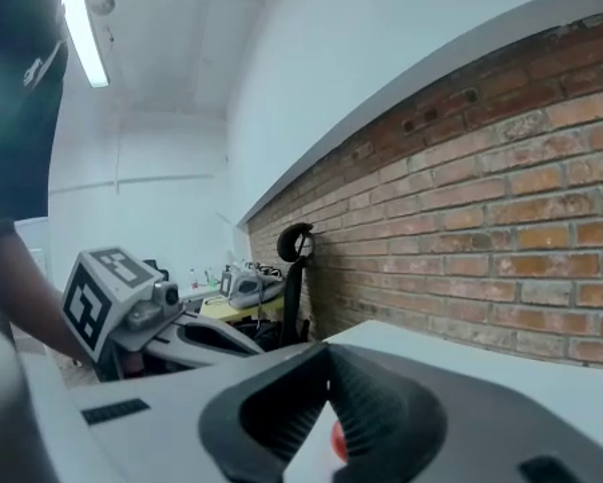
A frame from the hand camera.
Query: Which is farther out, the surface at [258, 293] or the surface at [316, 187]? Tell me briefly.
Result: The surface at [258, 293], I'd say.
Query: Measure the surface at [290, 282] to the surface at [377, 309], straight line. Tell me briefly.
Result: I'd say 13.2 inches.
Query: Which one is deeper in the image, the surface at [468, 319] or the surface at [290, 282]? Tell me briefly.
Result: Looks like the surface at [290, 282].
Query: Quick one: depth of the surface at [377, 309]? Tell me briefly.
Result: Approximately 27.2 inches.
